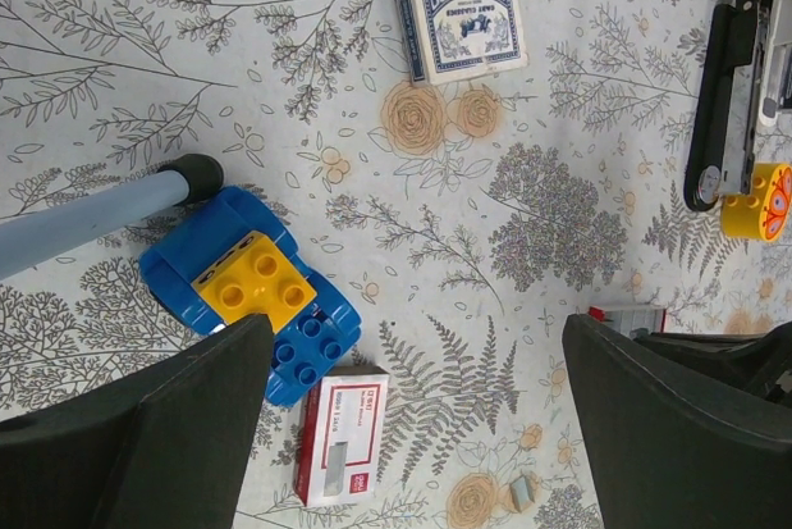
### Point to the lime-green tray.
not in the image

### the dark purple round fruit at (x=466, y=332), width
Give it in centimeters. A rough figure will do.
not in view

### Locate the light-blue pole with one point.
(x=37, y=237)

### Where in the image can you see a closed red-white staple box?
(x=338, y=439)

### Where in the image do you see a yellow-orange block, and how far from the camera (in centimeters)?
(x=760, y=201), 42cm

